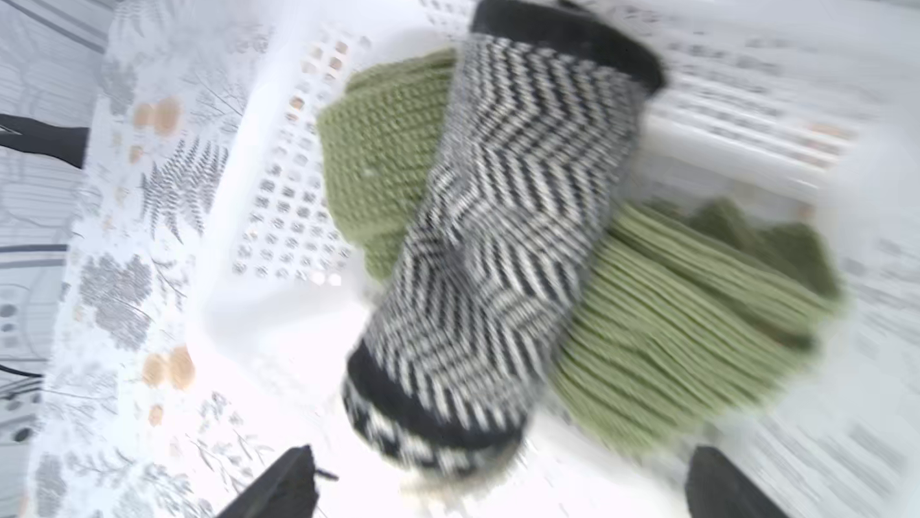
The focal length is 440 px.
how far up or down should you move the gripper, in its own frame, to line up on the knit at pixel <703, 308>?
down 31 millimeters

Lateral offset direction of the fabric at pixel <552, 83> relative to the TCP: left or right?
right

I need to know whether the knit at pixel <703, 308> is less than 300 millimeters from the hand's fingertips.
yes

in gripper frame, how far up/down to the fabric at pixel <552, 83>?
up 54 millimeters

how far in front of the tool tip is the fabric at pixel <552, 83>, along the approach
128 millimeters

